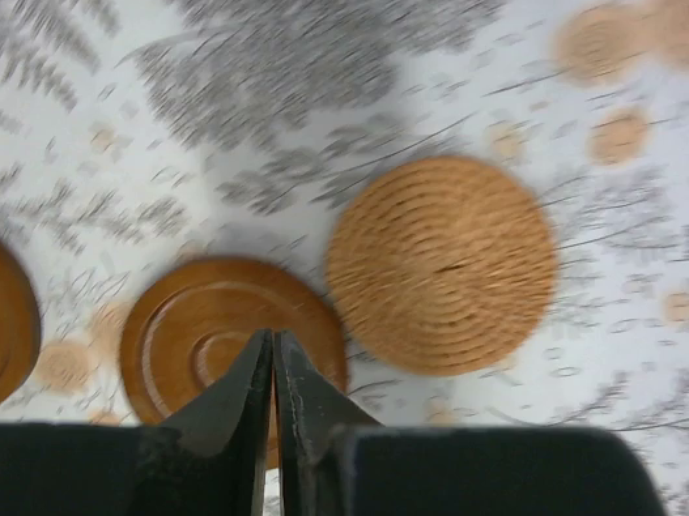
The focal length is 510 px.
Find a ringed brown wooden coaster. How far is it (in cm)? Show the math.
Pixel: (186, 336)
Opposite edges: (120, 350), (335, 312)
Size in pixels = √((335 − 120)² + (350 − 312)²) = 218 px
Physical size ≈ 10.4 cm
Distance = focal length × physical size / size in pixels = 510 × 10.4 / 218 = 24.3 cm
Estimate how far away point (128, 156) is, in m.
0.230
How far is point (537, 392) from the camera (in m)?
0.241
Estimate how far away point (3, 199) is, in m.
0.240
